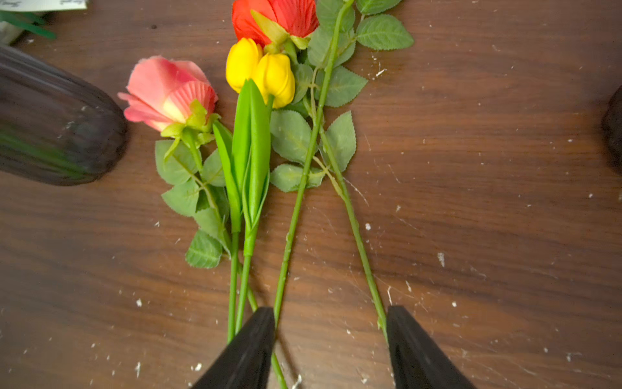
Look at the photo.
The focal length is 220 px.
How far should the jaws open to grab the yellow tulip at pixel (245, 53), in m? around 0.028 m
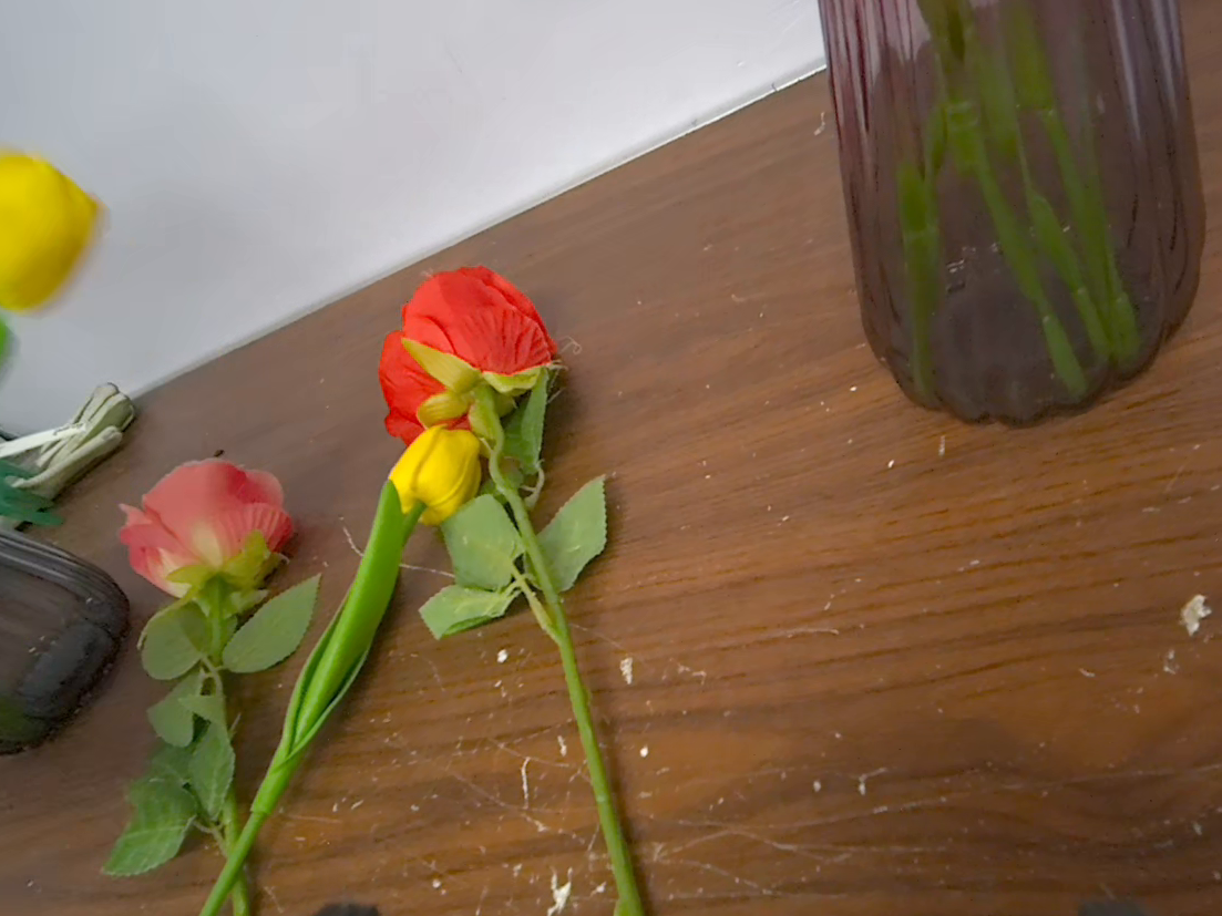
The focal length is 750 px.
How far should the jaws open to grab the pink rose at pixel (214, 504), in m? around 0.052 m
